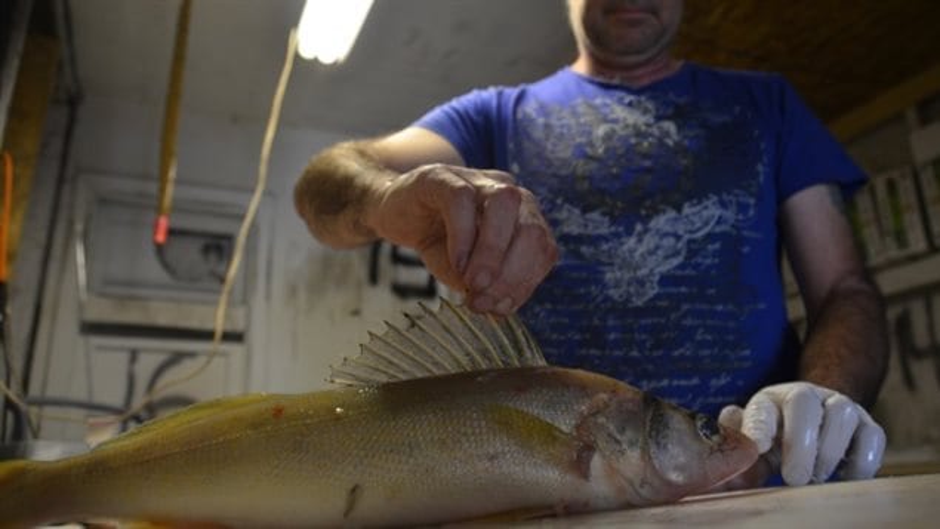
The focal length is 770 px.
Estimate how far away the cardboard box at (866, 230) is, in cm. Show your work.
Opposite edges: (859, 189), (874, 266)
Real span: about 27.2 cm
Span in pixels = sqrt((874 - 859)^2 + (266 - 189)^2) = 78 px
Distance from the camera = focal length * real span / span in pixels = 770 * 27.2 / 78 = 268.5 cm
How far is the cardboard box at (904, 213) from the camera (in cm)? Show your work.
Opposite edges: (891, 170), (908, 256)
Real span: about 29.1 cm
Span in pixels = sqrt((908 - 891)^2 + (256 - 170)^2) = 88 px
Distance from the camera = focal length * real span / span in pixels = 770 * 29.1 / 88 = 254.6 cm
